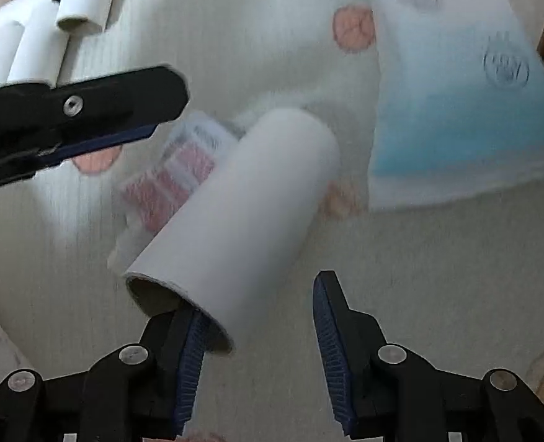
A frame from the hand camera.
**Based on this photo, what's the distance between the surface at (66, 203) and the surface at (432, 325)?
Options: 6.1cm | 23.0cm | 44.7cm | 11.8cm**
23.0cm

**Compute the depth of the surface at (66, 203) in camera coordinates.
Options: 49.4cm | 10.9cm | 23.2cm | 105.1cm**
23.2cm

**Quick one: depth of the surface at (355, 256)?
Options: 80.3cm | 16.9cm | 175.4cm | 36.8cm**
16.9cm

**Please determine whether the surface at (293, 370) is closer to the camera than the surface at (98, 278).
Options: Yes | No**
Yes

**How far does the camera sit from the surface at (282, 15)?
Options: 10.6cm | 21.2cm | 15.0cm**
21.2cm

**Relative to the camera, is the surface at (6, 298) nearer than the surface at (432, 325)?
Options: No | Yes**
No

